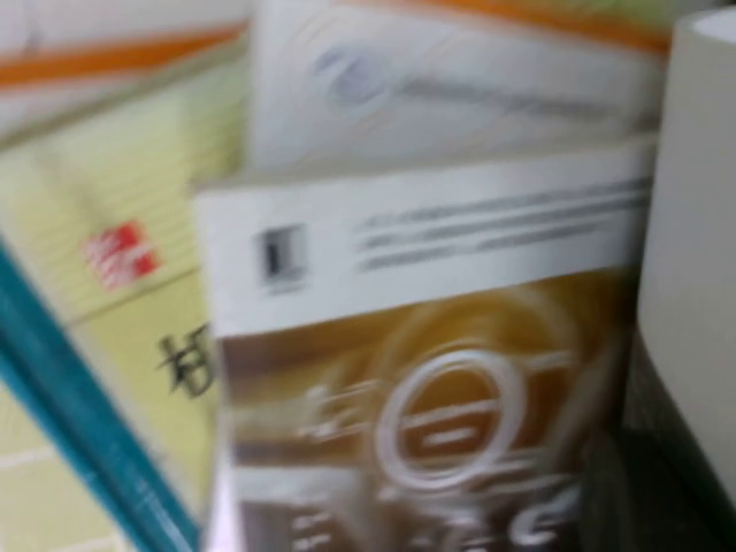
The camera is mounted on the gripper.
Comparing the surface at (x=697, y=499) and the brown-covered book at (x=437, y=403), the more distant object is the brown-covered book at (x=437, y=403).
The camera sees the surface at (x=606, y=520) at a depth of 10.0 centimeters.
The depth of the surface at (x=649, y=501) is 8.8 centimeters.
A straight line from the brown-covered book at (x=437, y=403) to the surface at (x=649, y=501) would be 4.8 centimeters long.
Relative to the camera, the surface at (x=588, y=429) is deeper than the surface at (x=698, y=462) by 4.3 centimeters.
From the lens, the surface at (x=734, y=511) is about 8.8 centimeters away.
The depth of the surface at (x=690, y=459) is 9.9 centimeters.
